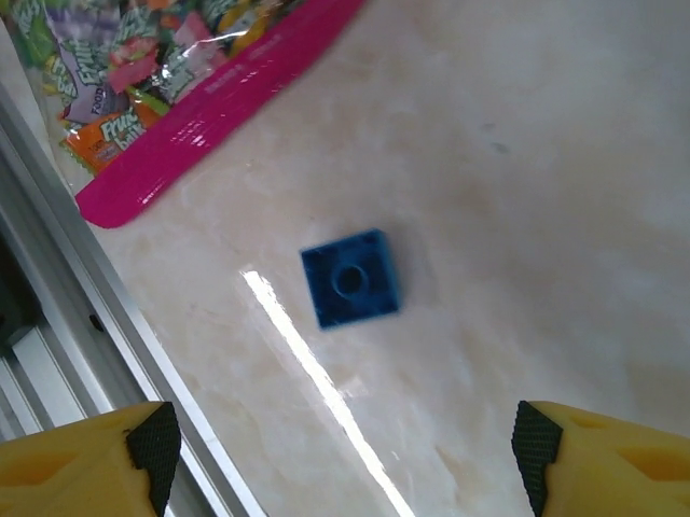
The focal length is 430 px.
> I'd like to know the distance between the table at (518, 162) and the candy bag at (216, 86).
12.2 cm
> Between point (543, 364) and point (617, 210), what's the distance?
6.3 cm
> how far is point (105, 264) from point (387, 241) in real life
15.3 cm
> how far apart point (540, 265) and point (218, 334)
14.1 cm
> camera to the table at (518, 162) distance pls
16.2 cm
